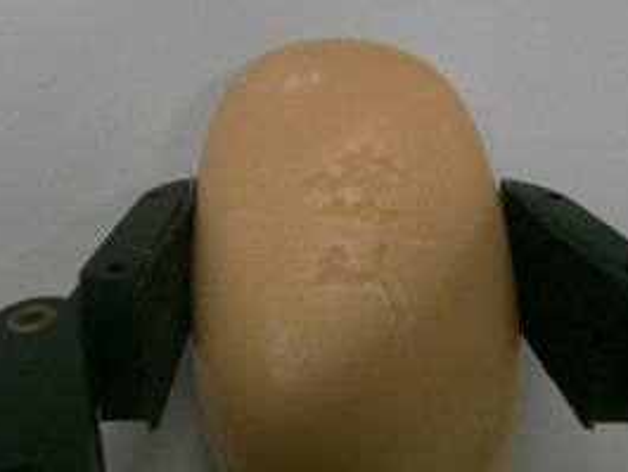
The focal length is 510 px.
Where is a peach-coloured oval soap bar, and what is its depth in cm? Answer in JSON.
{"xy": [354, 304], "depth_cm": 6.9}
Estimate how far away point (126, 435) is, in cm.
9.3
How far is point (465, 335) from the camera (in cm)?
7.2
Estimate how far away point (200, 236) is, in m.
0.081
